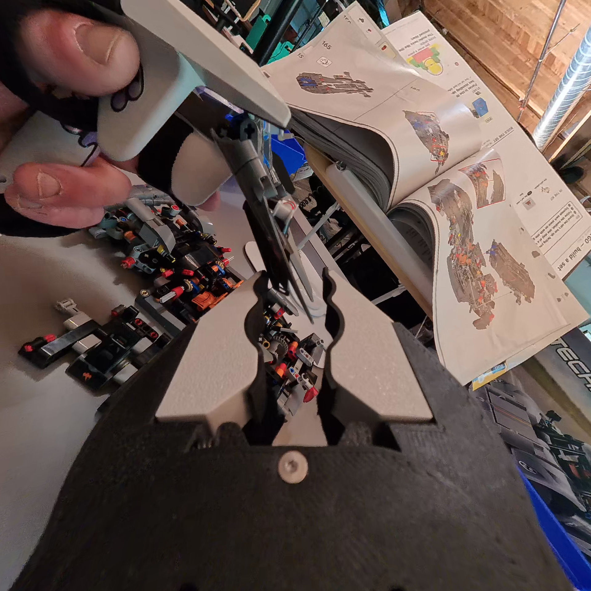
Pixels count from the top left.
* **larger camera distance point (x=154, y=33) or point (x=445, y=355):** Point (x=445, y=355)
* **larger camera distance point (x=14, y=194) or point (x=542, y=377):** Point (x=542, y=377)
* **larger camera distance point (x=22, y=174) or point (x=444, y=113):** Point (x=444, y=113)
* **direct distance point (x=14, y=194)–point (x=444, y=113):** 388 mm
